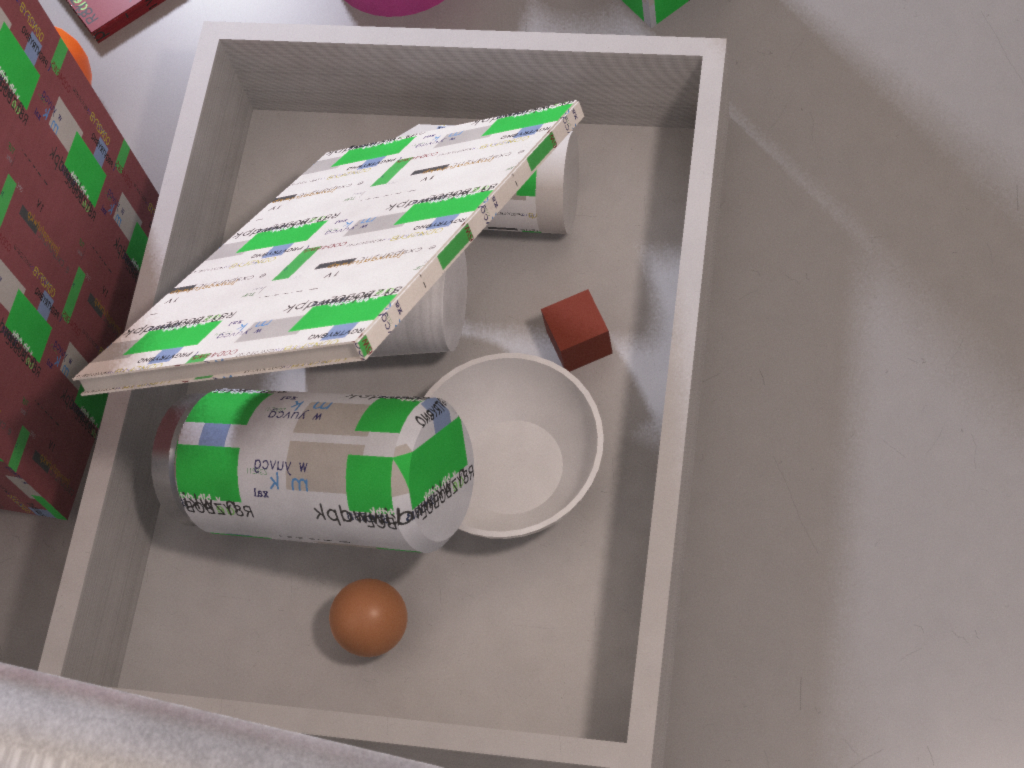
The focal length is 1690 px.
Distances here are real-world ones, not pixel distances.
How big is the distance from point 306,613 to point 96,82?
38.5cm

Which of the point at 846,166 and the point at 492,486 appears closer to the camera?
the point at 492,486

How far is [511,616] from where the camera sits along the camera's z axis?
87.3 centimetres

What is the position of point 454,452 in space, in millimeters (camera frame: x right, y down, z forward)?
(-28, 34, 829)

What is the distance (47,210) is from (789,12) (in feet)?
1.48

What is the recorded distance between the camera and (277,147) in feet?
3.33

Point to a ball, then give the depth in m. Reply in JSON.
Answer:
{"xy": [368, 617], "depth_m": 0.843}

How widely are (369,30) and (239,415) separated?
0.25m

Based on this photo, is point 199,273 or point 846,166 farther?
point 846,166

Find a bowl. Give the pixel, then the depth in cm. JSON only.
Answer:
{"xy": [523, 441], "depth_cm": 90.9}

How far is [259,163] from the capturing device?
39.84 inches

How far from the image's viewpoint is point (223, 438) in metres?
0.84

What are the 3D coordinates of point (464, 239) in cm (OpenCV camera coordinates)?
(-2.1, -6.5, 75.5)

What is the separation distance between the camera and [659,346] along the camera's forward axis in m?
0.93

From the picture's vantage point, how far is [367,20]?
1050mm

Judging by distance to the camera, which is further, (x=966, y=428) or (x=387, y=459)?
(x=966, y=428)

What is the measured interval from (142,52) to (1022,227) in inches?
21.47

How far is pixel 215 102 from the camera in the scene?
96.6 centimetres

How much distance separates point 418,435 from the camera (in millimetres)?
798
